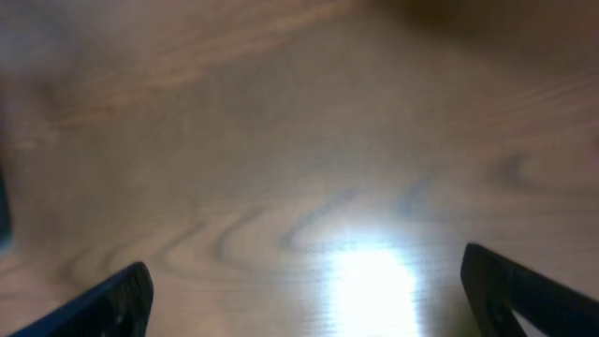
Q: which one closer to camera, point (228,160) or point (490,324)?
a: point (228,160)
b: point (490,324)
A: b
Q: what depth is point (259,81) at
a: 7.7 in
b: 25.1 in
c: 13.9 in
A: c
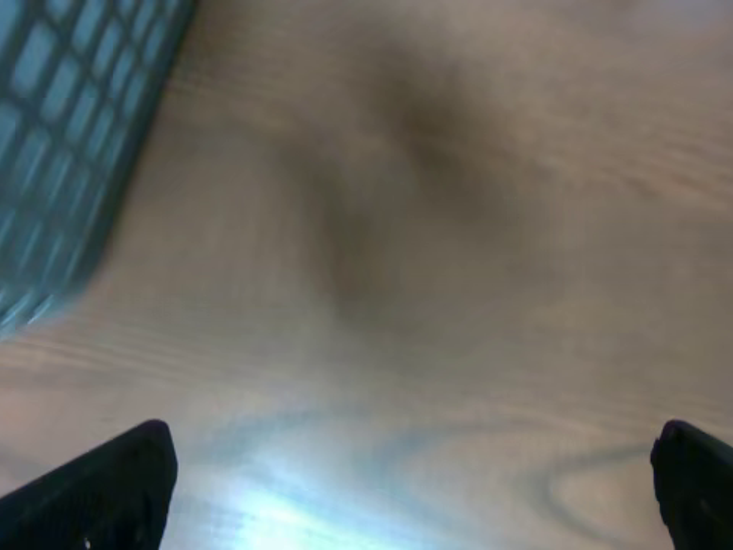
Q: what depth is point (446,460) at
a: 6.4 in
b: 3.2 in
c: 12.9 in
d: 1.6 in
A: c
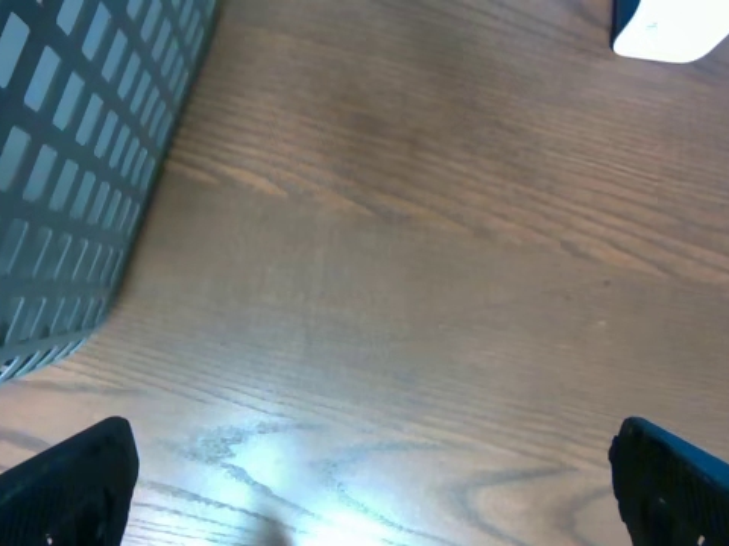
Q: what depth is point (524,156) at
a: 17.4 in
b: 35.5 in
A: a
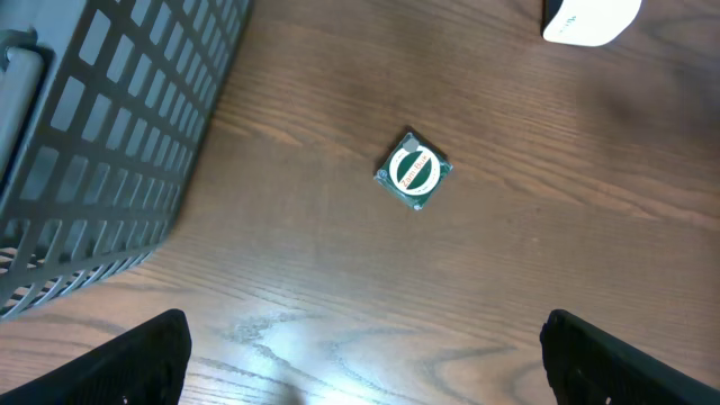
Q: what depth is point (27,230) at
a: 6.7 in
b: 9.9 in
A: a
